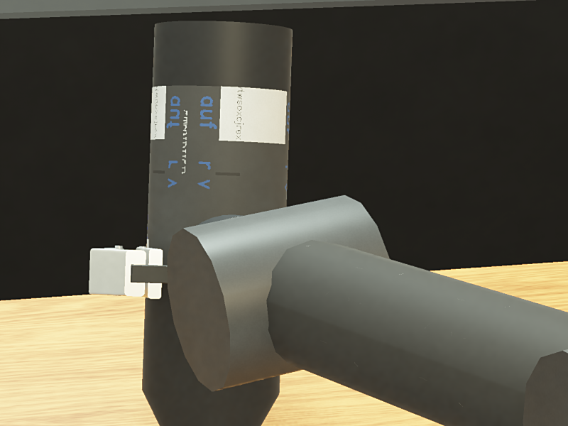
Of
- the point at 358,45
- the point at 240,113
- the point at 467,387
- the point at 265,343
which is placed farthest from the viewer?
the point at 358,45

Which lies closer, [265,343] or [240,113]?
[265,343]

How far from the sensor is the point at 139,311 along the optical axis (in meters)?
1.37

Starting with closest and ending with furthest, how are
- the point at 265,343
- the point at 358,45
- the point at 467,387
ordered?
1. the point at 467,387
2. the point at 265,343
3. the point at 358,45

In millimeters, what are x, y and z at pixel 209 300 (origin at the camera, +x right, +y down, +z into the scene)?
(-37, 43, 930)

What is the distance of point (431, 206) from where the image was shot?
205.6 cm

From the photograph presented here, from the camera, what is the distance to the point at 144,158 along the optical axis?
192.7 cm

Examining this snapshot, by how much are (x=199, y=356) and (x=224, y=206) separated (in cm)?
21.5

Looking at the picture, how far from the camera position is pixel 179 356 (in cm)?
116.5

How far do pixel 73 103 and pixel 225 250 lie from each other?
3.162 feet

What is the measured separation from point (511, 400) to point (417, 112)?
1.21m

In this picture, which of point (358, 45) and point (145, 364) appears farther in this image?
point (358, 45)

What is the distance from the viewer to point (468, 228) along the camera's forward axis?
2.09m

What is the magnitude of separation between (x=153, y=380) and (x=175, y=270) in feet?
0.74

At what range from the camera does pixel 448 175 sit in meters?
2.03

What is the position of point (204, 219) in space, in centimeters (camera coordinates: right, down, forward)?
(-4.9, 0.4, 116.1)

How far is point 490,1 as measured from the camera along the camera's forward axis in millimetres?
1895

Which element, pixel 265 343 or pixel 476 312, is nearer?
pixel 476 312

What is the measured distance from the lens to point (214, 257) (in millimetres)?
919

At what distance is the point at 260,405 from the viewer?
1180mm

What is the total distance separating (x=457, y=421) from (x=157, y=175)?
0.41 meters

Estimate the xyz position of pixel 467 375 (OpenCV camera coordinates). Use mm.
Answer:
(78, 69, 797)

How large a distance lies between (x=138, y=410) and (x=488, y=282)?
30.3 centimetres
